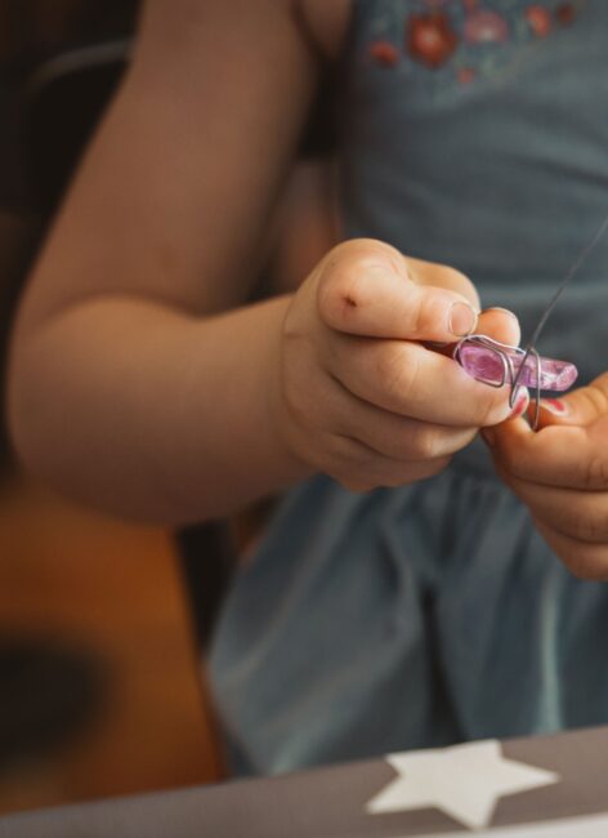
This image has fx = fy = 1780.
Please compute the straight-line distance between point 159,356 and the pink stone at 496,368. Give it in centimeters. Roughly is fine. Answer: 16
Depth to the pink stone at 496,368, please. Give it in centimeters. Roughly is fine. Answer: 40
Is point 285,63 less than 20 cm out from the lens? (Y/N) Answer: N
